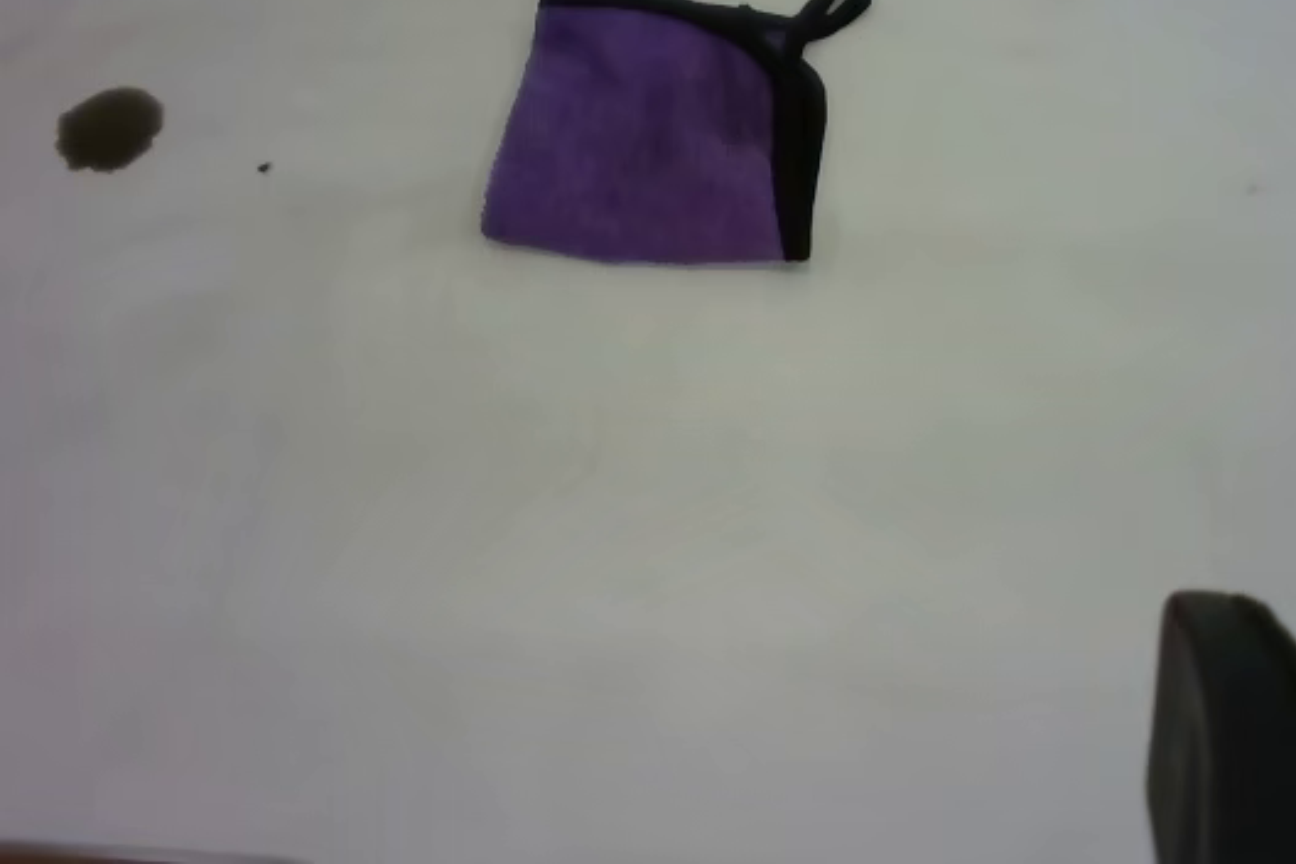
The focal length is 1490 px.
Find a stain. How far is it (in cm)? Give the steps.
Location: (111, 126)
Endpoints: (62, 159), (159, 101)
Apparent span = √((159 - 62)² + (159 - 101)²) = 113 px
Physical span ≈ 4.1 cm
Depth = focal length · physical span / apparent span = 1490 · 4.1 / 113 = 54.1 cm
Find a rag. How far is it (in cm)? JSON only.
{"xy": [651, 131], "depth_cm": 55.5}
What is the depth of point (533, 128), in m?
0.56
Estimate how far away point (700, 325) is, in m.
0.53
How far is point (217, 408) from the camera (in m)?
0.51
